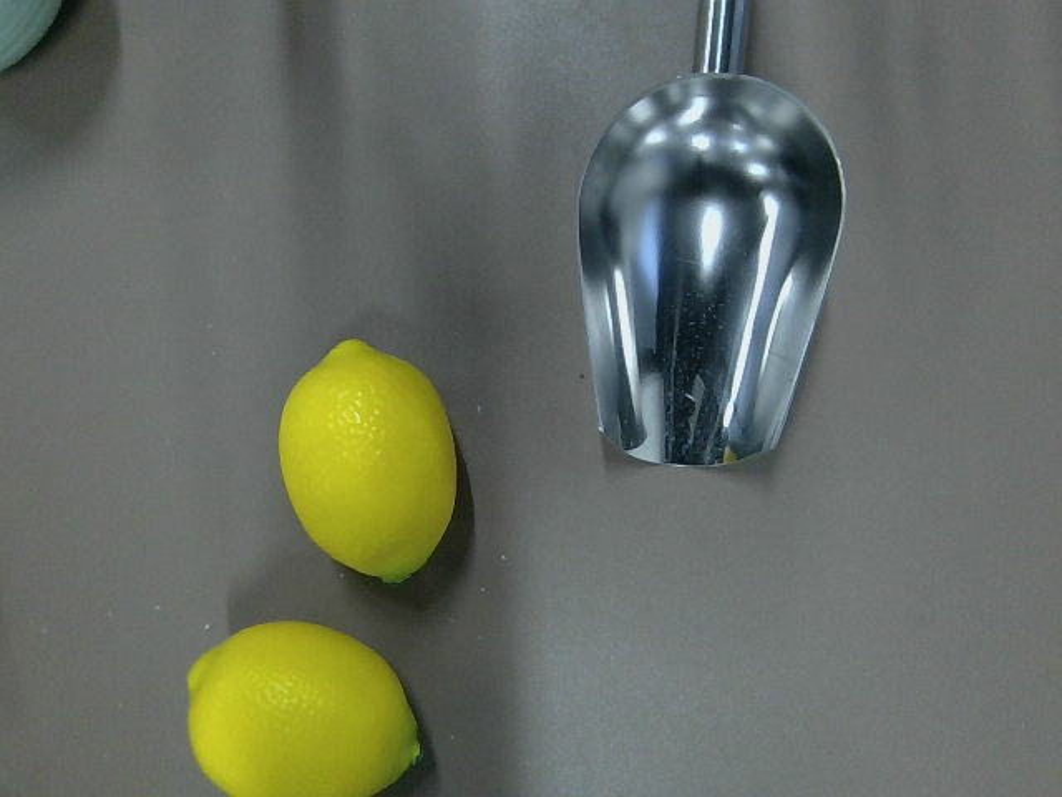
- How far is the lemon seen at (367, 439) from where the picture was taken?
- 10.7 inches
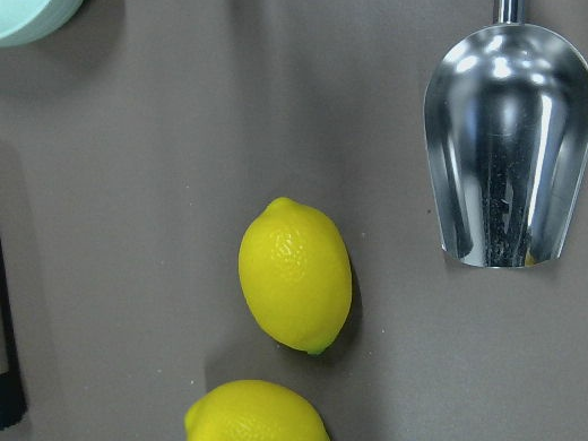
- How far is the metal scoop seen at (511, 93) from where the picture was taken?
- 11.7 inches
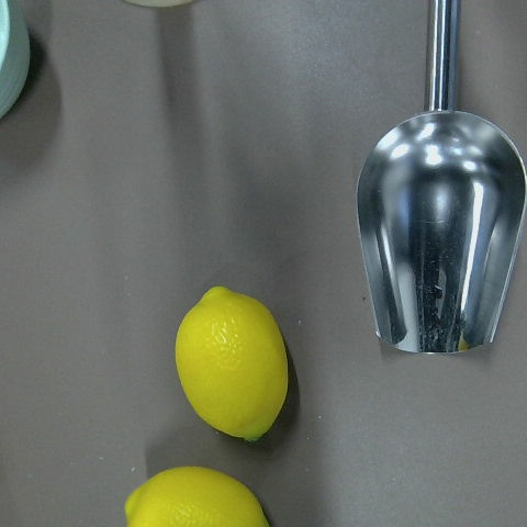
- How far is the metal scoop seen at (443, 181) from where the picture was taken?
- 11.5 inches
